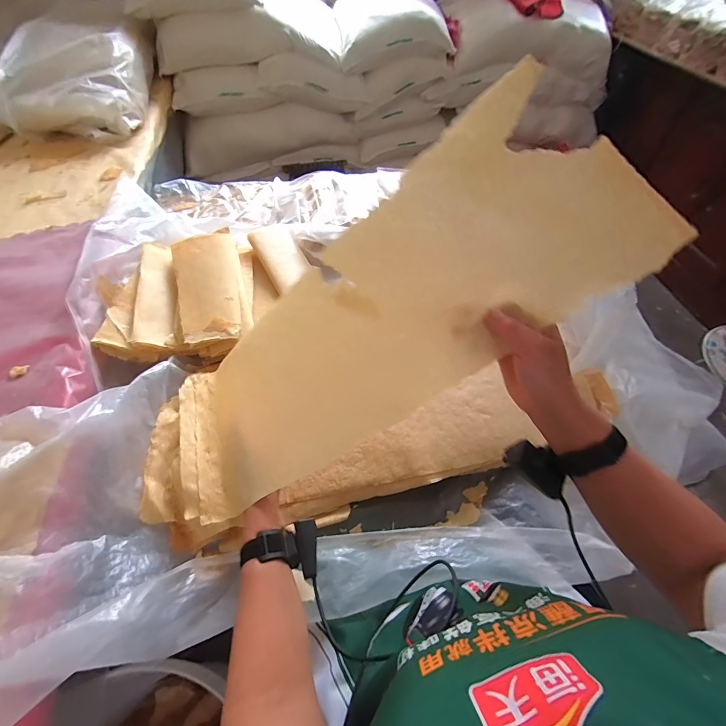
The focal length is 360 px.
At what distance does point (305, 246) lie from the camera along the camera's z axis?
88.2 centimetres

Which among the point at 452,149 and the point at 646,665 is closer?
the point at 646,665

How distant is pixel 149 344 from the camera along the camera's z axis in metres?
0.658

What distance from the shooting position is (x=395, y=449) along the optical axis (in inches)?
23.26

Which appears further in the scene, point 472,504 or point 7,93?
point 7,93

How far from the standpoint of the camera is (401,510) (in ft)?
1.911

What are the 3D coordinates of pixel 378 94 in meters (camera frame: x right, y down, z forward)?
(0.065, -1.132, 1.504)

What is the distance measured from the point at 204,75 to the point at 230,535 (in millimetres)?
1642

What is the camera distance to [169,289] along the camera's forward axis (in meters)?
0.729

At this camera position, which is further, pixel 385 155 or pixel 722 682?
pixel 385 155

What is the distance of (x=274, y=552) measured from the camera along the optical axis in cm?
43.3

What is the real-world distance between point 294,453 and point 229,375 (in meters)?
0.198

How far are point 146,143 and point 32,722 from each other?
50.75 inches

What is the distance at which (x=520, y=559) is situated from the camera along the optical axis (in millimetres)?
511

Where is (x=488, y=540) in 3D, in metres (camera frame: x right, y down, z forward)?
(0.185, 0.261, 0.523)

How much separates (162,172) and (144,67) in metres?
0.354

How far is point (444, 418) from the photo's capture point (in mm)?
618

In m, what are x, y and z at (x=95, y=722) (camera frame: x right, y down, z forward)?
(-0.365, 0.491, 0.486)

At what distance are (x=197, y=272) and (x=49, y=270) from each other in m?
0.304

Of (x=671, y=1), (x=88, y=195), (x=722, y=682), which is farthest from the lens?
(x=671, y=1)

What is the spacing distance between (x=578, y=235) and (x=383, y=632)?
1.701 ft

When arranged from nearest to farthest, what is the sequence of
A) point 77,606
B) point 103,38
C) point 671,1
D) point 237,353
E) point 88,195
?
point 77,606, point 237,353, point 88,195, point 103,38, point 671,1

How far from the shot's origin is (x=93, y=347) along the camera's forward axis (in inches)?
25.62
